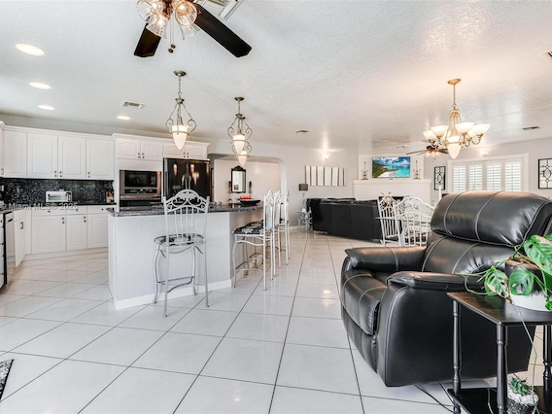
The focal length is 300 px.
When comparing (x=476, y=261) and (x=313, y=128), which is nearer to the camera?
(x=476, y=261)

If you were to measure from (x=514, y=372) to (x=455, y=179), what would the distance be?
9.42 metres

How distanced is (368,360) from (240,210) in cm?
222

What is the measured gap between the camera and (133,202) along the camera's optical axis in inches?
219

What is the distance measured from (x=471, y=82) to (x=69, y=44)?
177 inches

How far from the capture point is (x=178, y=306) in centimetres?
288

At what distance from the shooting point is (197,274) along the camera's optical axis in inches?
129

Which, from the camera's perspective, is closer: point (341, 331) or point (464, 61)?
point (341, 331)

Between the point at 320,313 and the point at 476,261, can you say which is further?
the point at 320,313

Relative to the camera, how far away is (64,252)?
5105 mm

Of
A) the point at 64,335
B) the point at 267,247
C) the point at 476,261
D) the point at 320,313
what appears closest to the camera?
the point at 476,261

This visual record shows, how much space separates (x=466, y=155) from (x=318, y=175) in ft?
15.3

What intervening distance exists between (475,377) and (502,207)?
946 mm

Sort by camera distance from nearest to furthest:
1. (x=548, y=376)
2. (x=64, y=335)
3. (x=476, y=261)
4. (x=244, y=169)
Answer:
(x=548, y=376)
(x=476, y=261)
(x=64, y=335)
(x=244, y=169)

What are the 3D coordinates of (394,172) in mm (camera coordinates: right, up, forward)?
(4072, 1195, 10409)

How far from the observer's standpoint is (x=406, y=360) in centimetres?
153

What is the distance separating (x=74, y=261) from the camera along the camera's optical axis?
4.75 metres

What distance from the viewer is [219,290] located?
11.1 feet

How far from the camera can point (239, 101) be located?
4391 mm

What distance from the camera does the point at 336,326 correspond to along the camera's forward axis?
248 centimetres

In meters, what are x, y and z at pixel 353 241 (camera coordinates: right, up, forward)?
(1.79, -0.80, 6.95)

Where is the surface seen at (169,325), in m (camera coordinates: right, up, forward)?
(-0.90, -1.00, 2.46)

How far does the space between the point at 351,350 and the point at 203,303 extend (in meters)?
1.53
